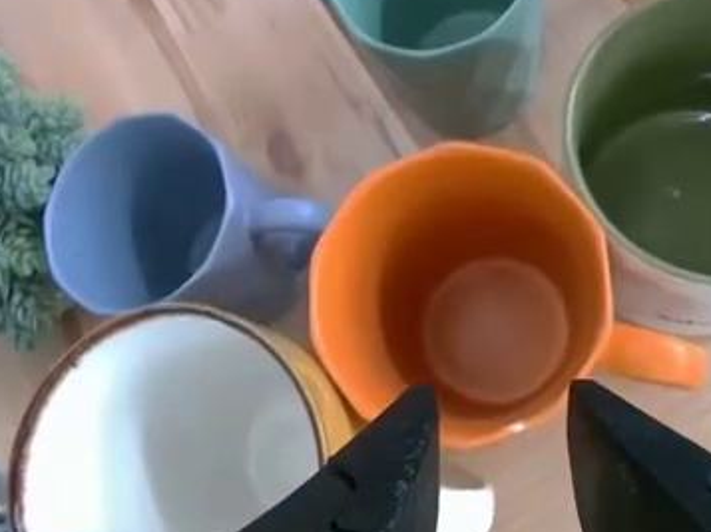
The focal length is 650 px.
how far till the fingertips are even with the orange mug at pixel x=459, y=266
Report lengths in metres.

About 0.160 metres.

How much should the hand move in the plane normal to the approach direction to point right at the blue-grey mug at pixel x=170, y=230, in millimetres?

It's 155 millimetres to the left and 30 millimetres down.

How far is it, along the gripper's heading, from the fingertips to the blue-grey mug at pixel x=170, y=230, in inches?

9.1 inches or so.

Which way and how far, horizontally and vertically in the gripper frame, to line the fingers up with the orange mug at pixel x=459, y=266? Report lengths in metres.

To line the gripper up with the orange mug at pixel x=459, y=266 in its own frame, it should move 0.006 metres to the left and 0.026 metres down.

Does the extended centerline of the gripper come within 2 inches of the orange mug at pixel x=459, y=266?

yes

